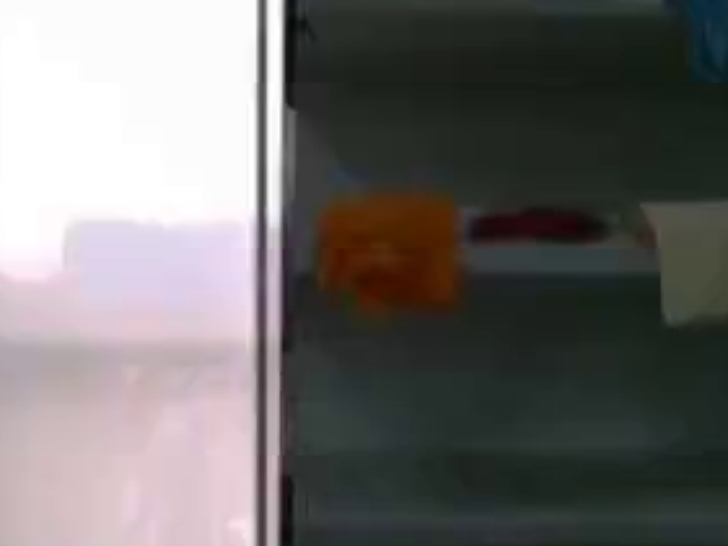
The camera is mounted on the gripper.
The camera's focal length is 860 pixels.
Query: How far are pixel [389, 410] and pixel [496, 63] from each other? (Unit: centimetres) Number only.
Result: 59
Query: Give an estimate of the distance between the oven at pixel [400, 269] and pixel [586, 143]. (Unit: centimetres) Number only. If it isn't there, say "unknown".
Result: unknown
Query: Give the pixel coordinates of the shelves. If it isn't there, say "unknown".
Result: [558, 262]
